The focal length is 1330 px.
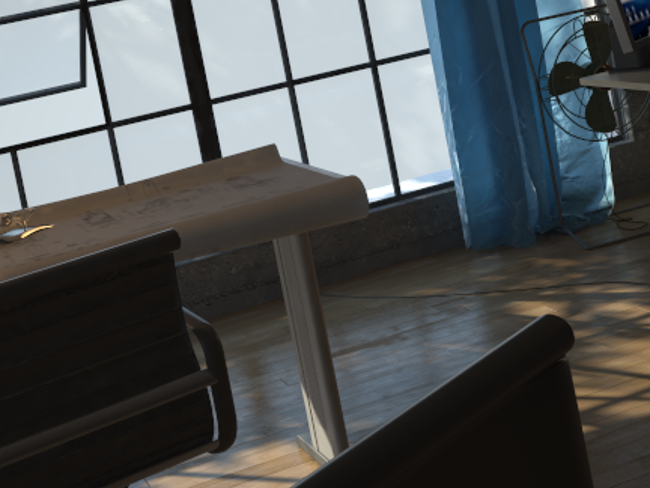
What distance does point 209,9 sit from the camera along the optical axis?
1637 cm

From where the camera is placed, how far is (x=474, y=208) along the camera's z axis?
4.88m

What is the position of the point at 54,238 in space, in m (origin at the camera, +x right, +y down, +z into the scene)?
(-0.57, -0.01, 2.84)

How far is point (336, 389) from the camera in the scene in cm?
317

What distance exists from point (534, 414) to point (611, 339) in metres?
3.05

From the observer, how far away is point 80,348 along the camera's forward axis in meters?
2.10

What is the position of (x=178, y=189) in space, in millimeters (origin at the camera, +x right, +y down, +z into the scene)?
(-345, -129, 3140)

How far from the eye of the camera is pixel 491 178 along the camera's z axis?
4.89 m

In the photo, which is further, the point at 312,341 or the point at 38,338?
the point at 312,341

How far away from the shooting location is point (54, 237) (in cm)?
286

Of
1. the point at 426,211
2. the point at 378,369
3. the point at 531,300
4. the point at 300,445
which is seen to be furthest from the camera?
the point at 426,211

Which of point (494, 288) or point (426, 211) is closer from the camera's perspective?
point (494, 288)

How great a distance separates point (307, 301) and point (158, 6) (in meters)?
13.7

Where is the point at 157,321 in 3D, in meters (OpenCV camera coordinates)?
(-0.27, 0.12, 2.17)

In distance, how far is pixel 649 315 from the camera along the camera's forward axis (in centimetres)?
395

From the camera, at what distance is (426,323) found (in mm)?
4267

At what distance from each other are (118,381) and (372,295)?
2583 mm

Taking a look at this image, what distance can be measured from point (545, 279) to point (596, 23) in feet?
3.18

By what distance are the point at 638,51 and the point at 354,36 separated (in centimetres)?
1204

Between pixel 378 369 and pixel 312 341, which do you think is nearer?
pixel 312 341

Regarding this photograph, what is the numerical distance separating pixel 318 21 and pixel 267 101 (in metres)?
1.14

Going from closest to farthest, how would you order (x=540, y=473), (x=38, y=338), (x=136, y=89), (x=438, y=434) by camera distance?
1. (x=438, y=434)
2. (x=540, y=473)
3. (x=38, y=338)
4. (x=136, y=89)

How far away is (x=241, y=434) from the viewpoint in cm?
365
